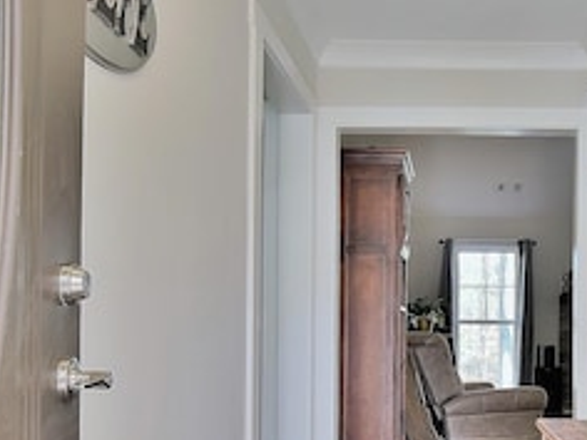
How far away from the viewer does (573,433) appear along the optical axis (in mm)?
2135

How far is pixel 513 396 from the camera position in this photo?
5.42m

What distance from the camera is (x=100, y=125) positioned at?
5.54ft

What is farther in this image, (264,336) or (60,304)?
(264,336)

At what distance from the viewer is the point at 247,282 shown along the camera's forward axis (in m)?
2.67

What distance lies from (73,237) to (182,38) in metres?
1.34

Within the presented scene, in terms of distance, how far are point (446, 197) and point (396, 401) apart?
4.29 metres

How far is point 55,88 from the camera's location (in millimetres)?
901

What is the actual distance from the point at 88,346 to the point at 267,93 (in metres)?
2.16

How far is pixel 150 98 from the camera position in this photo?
6.40 feet

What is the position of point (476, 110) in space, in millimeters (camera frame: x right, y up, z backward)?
(890, 521, -3827)

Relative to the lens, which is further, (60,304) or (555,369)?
(555,369)

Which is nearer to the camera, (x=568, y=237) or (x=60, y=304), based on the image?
(x=60, y=304)

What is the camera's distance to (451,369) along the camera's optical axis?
5800 mm

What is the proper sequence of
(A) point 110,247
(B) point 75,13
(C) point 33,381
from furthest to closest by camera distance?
(A) point 110,247, (B) point 75,13, (C) point 33,381

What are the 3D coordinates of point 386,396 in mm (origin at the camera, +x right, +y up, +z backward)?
(508, -958, -4206)

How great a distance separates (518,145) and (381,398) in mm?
4028

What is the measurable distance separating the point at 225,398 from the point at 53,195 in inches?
65.0

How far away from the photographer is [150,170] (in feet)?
6.35

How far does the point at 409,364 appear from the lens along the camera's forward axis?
5.84m

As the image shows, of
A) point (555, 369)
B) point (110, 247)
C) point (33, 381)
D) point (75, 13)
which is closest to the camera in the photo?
point (33, 381)

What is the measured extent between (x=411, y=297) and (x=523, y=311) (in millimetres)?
1206

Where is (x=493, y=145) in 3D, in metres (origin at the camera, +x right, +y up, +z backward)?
(1.93, 0.71, -7.52)
